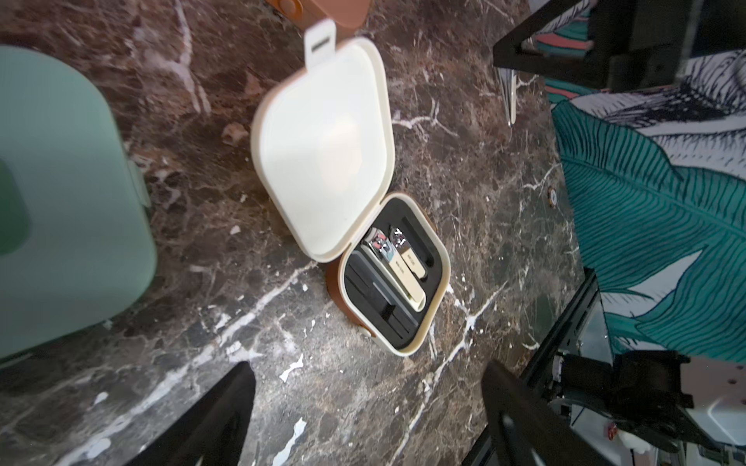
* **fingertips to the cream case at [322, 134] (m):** 0.107
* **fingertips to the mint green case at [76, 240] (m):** 0.125
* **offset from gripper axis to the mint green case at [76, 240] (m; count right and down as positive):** -0.117, -0.036
